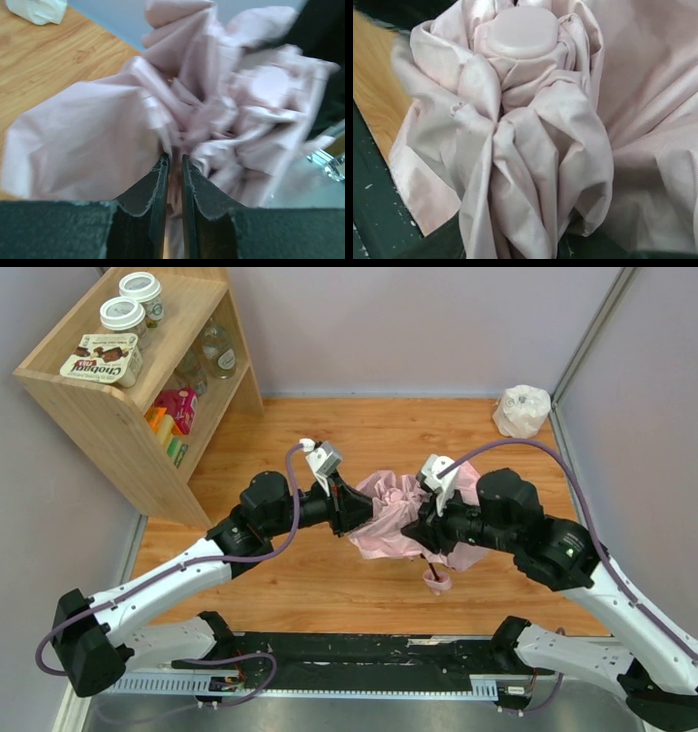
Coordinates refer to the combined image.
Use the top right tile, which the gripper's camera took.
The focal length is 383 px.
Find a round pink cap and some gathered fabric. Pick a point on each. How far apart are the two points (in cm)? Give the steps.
Round pink cap: pixel (523, 31), depth ~ 8.6 cm
Gathered fabric: pixel (536, 203), depth ~ 7.6 cm
Difference across the image ~ 3.7 cm
Depth difference = 8.6 - 7.6 = 1.0 cm
Straight-line distance = sqrt(difference across the image**2 + depth difference**2) = sqrt(3.7**2 + 1.0**2) = 3.8 cm
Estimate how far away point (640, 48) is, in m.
0.112
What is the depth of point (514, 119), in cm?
7.5
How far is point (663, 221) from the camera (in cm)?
9.5
